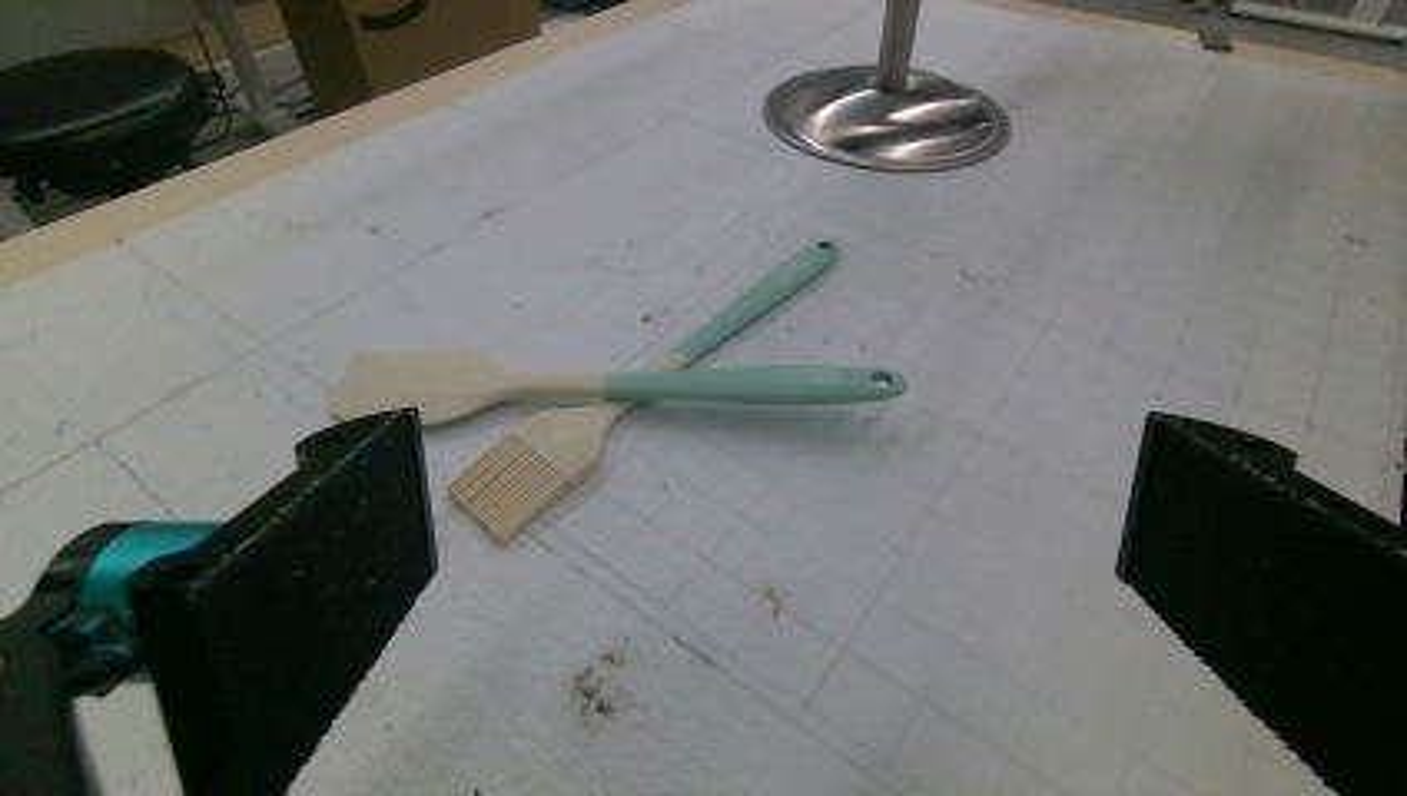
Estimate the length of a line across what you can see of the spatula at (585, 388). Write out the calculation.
Physical size ≈ 21.1 cm
Opposite edges: (336, 388), (904, 388)
Size in pixels = 904 − 336 = 568 px
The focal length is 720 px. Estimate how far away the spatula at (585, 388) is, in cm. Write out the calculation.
Depth = focal length × physical size ÷ size in pixels = 720 × 21.1 ÷ 568 = 26.7 cm
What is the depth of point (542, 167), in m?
0.398
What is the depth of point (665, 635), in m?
0.204
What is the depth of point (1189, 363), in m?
0.285
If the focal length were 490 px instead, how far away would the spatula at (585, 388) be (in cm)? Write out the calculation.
Depth = focal length × physical size ÷ size in pixels = 490 × 21.1 ÷ 568 = 18.2 cm
